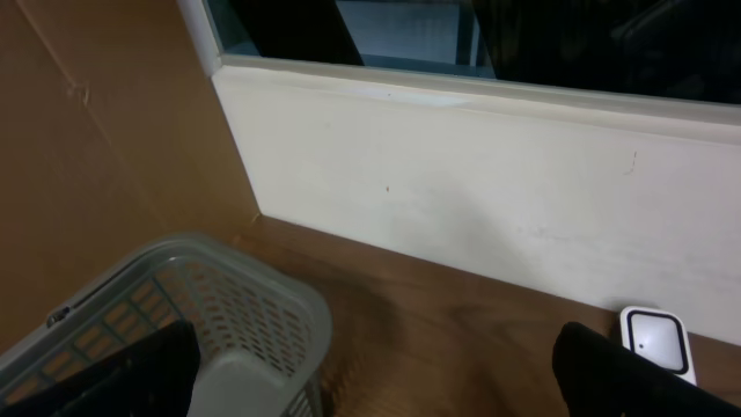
Query: Left or right: which way must the jaws travel to line up with the grey plastic basket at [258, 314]?
[A] right
[B] left
Result: [B] left
Query: How far into the scene is the grey plastic basket, counting from the camera?
[A] 28.5 centimetres
[B] 16.1 centimetres
[C] 89.1 centimetres
[D] 50.4 centimetres
Result: [D] 50.4 centimetres
